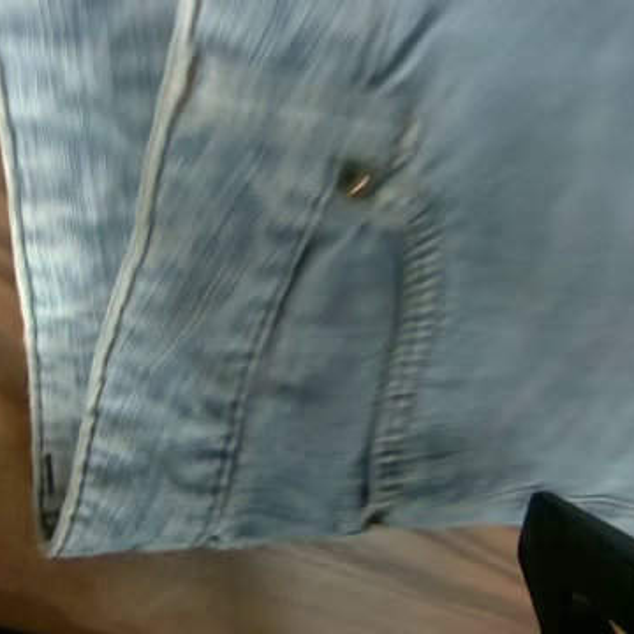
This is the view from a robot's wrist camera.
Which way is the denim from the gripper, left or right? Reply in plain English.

Right.

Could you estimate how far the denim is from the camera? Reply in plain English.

I'd say 166 mm.

